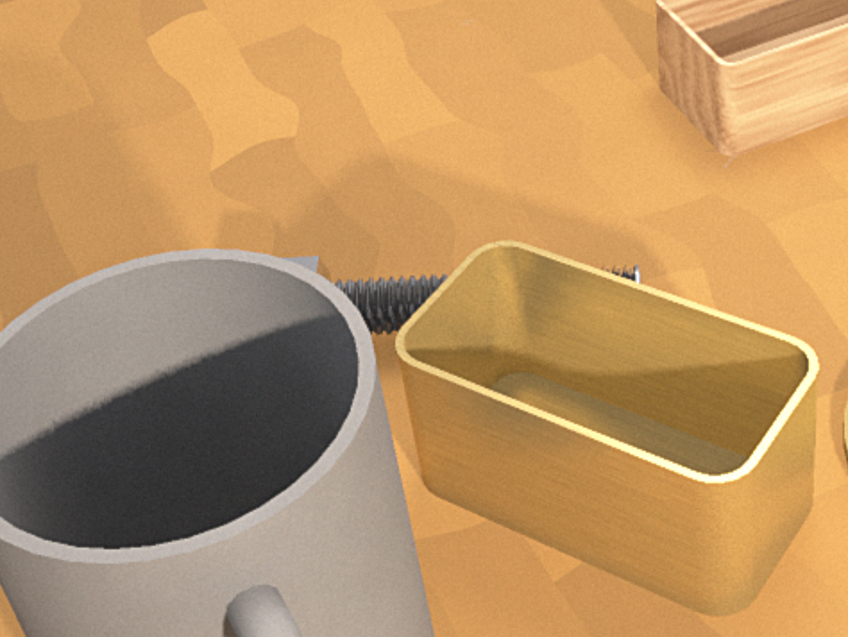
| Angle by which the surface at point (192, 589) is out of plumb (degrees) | 0 |
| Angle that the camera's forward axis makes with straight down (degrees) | 47 |
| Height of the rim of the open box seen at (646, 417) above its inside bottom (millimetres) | 44 |
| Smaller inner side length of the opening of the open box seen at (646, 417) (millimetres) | 43 |
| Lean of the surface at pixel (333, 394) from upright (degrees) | 0 |
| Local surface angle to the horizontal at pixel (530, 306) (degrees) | 90 |
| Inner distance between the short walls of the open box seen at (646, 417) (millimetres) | 87 |
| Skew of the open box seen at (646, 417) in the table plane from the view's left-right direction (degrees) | 35 |
